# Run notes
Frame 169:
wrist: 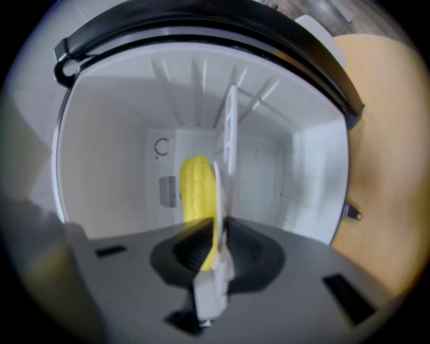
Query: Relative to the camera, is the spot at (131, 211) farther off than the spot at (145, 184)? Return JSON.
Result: {"answer": false}
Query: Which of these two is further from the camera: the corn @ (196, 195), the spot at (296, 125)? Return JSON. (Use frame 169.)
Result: {"answer": "spot at (296, 125)"}
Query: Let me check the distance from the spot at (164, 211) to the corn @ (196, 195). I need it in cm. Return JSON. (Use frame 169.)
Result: {"answer_cm": 19.6}
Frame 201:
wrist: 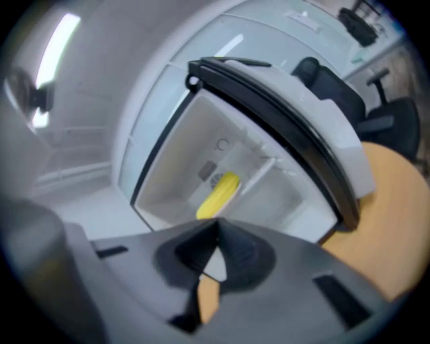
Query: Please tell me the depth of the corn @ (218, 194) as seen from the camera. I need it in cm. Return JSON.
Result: {"answer_cm": 23.5}
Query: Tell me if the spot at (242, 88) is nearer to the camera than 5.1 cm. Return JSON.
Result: {"answer": false}
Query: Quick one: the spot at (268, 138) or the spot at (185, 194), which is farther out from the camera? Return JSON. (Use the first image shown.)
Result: {"answer": "spot at (268, 138)"}
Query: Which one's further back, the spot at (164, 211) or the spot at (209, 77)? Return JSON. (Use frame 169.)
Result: {"answer": "spot at (164, 211)"}
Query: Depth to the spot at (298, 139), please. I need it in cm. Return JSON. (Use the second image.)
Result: {"answer_cm": 10.7}
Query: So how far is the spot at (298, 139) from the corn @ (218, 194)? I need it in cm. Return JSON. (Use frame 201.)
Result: {"answer_cm": 19.1}
